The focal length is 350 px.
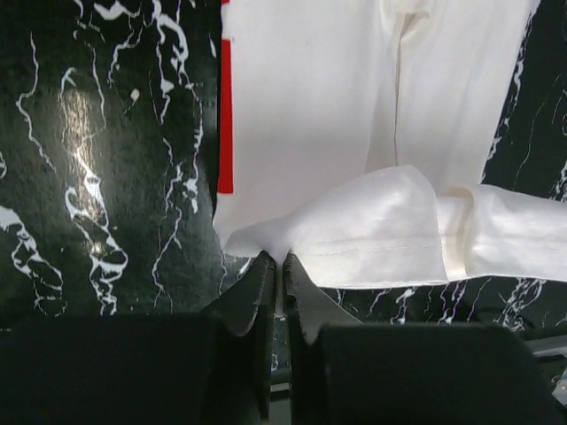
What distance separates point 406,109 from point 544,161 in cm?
18.4

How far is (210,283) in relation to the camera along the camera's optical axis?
0.958ft

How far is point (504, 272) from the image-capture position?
0.208 meters

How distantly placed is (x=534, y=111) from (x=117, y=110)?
356 mm

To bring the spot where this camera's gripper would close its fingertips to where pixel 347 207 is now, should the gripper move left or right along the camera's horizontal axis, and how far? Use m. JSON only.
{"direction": "right", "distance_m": 0.031}

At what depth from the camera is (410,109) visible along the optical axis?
0.892 ft

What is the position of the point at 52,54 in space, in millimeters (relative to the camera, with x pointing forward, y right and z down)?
(204, -139, -96)

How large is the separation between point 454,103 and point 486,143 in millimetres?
64

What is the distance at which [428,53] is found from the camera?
259 millimetres

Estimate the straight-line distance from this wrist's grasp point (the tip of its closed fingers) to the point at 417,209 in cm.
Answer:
8.2

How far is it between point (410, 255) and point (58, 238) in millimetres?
237

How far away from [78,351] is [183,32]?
9.12 inches

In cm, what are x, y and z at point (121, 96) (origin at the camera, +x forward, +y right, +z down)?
(22.2, -10.6, -7.8)

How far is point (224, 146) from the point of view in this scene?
247mm

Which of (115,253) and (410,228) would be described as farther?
(115,253)

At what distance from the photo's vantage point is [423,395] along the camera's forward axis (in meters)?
0.029

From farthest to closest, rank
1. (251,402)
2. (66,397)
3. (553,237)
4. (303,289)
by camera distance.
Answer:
(553,237) > (303,289) > (251,402) > (66,397)

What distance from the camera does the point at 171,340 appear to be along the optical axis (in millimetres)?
32

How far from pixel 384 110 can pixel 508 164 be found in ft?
0.526

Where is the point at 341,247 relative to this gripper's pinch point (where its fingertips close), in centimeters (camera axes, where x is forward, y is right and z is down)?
(1.4, 2.9, -0.4)

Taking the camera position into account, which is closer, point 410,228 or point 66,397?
point 66,397

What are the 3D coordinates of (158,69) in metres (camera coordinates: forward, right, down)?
(0.222, -0.082, -0.095)

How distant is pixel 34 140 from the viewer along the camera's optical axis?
21.8 centimetres

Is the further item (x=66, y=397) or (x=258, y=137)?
(x=258, y=137)

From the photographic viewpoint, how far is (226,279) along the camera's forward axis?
0.294 m

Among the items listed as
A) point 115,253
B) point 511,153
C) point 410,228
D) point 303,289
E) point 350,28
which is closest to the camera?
point 303,289

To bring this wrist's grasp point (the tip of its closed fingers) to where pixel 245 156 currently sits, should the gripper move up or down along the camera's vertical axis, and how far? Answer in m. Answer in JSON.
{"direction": "up", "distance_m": 0.063}
